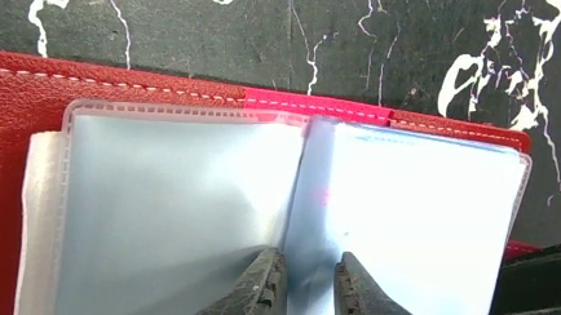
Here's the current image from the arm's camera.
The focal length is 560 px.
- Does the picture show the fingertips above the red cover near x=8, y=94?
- no
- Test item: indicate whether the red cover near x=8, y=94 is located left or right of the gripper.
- left
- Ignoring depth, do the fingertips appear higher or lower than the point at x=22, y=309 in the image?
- higher
